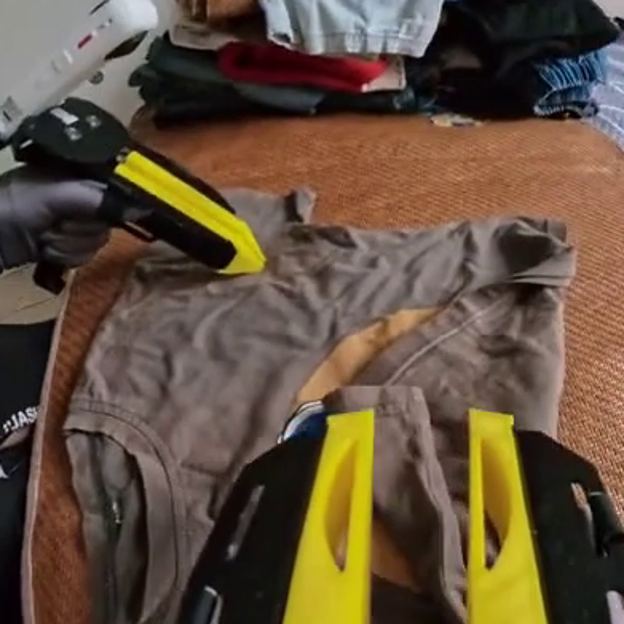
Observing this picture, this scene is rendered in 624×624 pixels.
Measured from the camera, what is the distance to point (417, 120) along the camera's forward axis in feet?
2.25

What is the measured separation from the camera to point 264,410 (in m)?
0.34

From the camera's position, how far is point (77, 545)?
0.991 ft

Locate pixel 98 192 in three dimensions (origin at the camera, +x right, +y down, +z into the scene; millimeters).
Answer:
(-177, -102, 359)

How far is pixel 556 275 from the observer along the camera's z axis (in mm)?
394

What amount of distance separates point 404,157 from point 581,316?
336 mm

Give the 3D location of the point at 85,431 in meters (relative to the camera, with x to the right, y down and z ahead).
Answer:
(-0.194, 0.087, 0.353)

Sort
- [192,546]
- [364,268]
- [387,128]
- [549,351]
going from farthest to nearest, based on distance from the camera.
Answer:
[387,128] > [364,268] > [549,351] > [192,546]

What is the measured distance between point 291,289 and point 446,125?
1.389 ft

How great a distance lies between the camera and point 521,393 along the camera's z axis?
0.32 metres

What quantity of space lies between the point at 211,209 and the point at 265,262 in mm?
75

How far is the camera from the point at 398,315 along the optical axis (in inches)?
15.74

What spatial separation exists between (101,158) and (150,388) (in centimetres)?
19.1

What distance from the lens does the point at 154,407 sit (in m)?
0.36

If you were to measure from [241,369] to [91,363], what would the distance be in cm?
14.5

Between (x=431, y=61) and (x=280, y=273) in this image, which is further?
(x=431, y=61)

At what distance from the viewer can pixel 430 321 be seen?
0.39 m

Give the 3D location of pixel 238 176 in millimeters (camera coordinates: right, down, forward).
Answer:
(-101, -179, 602)

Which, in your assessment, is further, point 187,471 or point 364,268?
point 364,268

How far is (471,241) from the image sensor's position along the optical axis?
0.46m

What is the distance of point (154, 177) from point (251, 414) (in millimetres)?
220

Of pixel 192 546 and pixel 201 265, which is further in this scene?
pixel 201 265

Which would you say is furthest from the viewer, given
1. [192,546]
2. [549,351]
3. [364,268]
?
[364,268]
